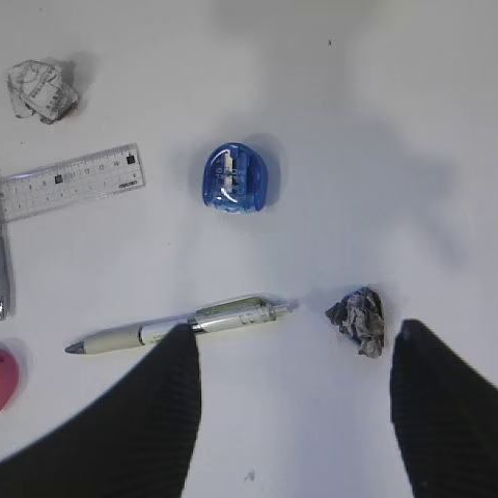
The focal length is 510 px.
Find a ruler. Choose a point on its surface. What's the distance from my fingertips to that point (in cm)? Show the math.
Where the fingertips would meet: pixel (291, 336), depth ≈ 12.1 cm
Ruler: pixel (111, 171), depth ≈ 33.2 cm
Ahead = object depth - fingertip depth = 33.2 - 12.1 = 21.1 cm
Right of the fingertips ≈ -11.9 cm
Down from the fingertips ≈ -6.3 cm
Total distance = √(ahead² + right² + down²) = √(21.1² + (-11.9)² + (-6.3)²) = 25.0 cm
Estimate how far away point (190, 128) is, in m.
0.322
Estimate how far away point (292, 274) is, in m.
0.303
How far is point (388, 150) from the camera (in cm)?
29.4
